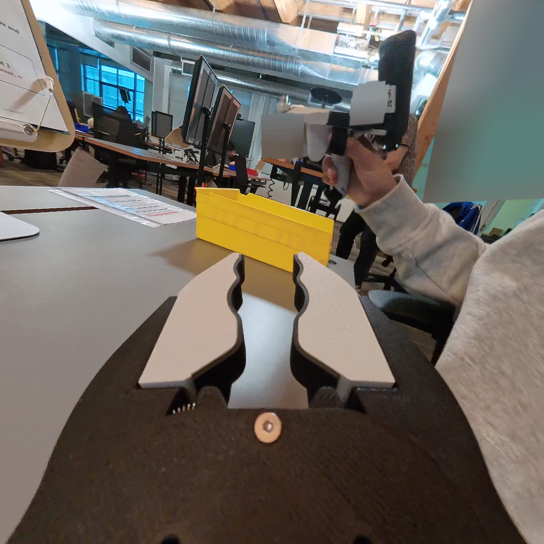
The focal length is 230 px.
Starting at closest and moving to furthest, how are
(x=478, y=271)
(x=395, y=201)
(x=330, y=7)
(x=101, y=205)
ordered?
(x=478, y=271) → (x=395, y=201) → (x=101, y=205) → (x=330, y=7)

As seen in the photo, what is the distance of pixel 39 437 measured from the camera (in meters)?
0.133

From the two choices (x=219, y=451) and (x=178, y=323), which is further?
(x=178, y=323)

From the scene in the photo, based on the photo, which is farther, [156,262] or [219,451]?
[156,262]

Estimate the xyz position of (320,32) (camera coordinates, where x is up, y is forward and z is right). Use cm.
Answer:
(383.7, 365.6, 77.8)

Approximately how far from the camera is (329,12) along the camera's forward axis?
12.108 feet

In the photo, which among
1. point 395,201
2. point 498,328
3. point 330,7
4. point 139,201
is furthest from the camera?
point 330,7

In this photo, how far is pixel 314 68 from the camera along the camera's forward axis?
4321 mm

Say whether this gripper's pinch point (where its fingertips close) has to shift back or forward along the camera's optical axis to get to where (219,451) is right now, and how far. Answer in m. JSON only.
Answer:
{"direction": "back", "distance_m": 0.098}

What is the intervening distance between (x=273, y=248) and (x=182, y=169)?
2632 millimetres

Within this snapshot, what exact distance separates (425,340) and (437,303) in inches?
69.10

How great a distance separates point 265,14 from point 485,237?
19.477 ft

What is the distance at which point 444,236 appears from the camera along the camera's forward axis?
0.337 m

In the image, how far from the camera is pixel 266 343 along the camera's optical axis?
0.257m

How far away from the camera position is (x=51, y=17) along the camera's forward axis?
4.648 m

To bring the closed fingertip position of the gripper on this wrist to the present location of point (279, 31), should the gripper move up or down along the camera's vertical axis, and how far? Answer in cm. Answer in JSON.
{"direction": "up", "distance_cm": 400.5}

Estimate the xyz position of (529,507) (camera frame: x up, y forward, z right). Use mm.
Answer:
(-145, 141, 159)

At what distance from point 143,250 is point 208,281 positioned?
0.342 m

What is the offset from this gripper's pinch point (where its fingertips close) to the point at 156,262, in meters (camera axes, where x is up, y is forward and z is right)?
(0.005, 0.213, -0.179)

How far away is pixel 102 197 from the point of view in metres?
0.587

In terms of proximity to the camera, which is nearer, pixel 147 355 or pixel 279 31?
pixel 147 355

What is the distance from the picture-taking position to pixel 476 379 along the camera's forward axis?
19.9 centimetres

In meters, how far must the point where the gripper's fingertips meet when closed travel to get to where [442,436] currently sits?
0.111

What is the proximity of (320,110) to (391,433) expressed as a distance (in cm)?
33.3

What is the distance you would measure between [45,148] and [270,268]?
0.374 metres

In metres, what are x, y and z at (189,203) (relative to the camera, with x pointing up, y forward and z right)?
(1.016, 3.375, -1.226)

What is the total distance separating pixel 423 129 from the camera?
2.300 m
